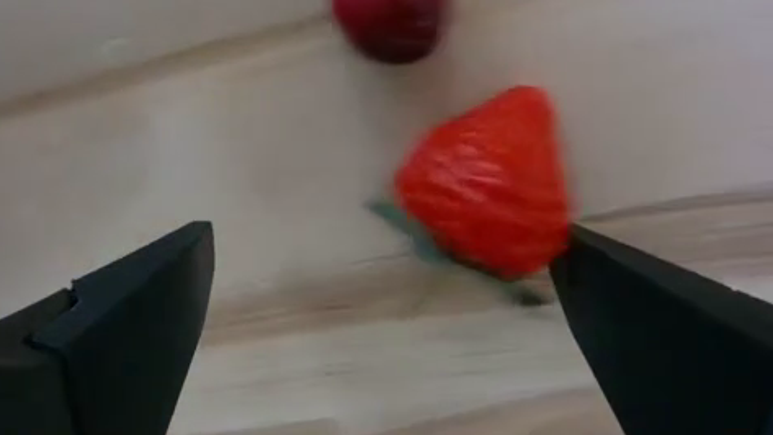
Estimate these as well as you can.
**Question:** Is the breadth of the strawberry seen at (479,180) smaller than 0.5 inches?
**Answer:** no

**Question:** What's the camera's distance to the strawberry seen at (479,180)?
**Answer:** 3.4 inches

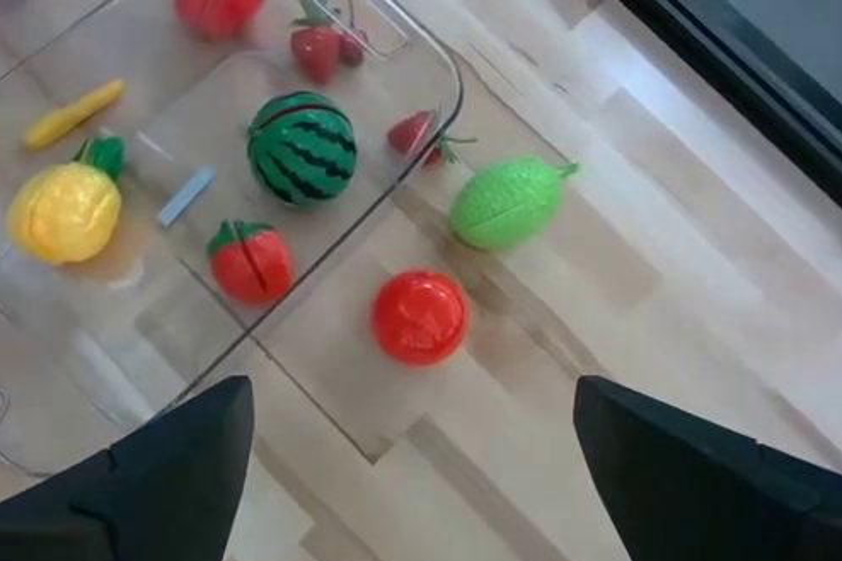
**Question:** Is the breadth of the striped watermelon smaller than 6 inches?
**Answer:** yes

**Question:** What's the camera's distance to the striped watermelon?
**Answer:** 11.7 inches

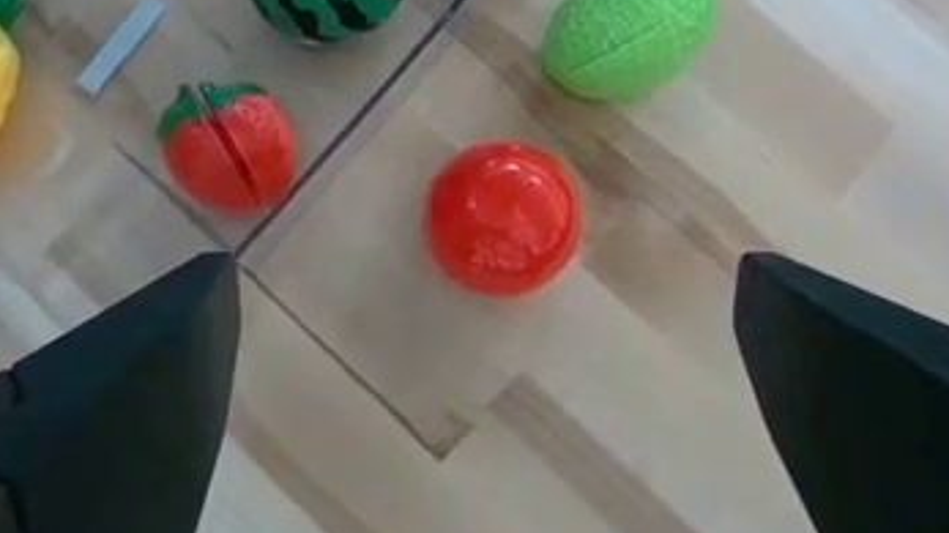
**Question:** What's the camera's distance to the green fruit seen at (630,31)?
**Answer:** 12.3 inches

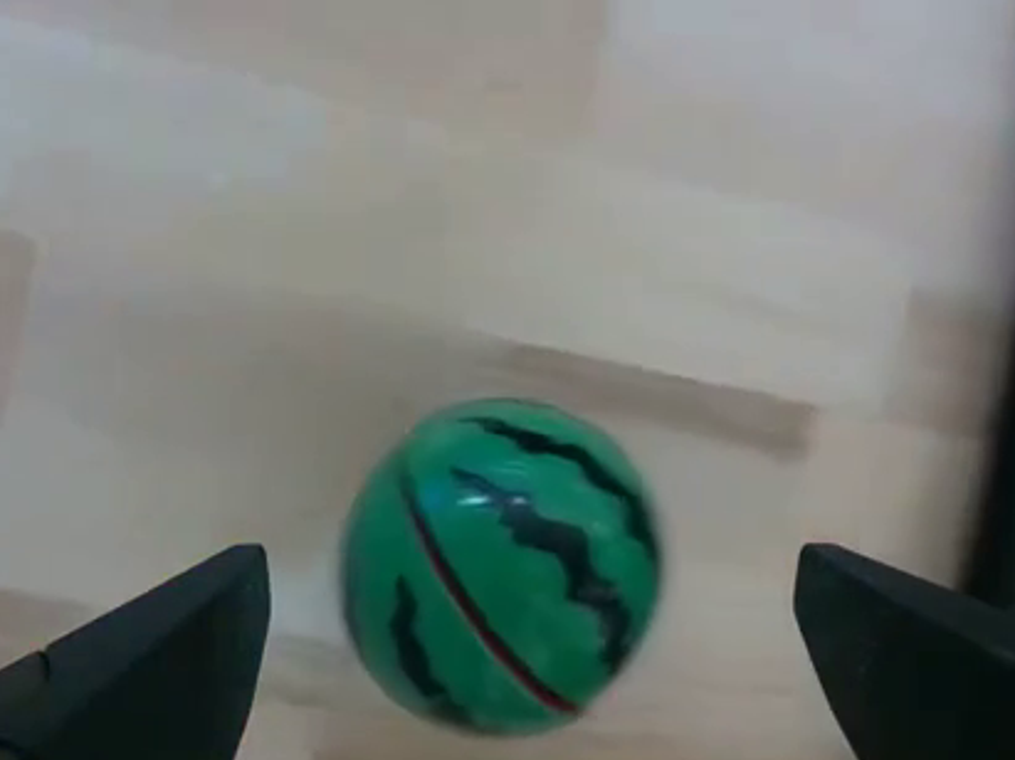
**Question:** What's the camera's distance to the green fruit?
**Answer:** 5.0 inches

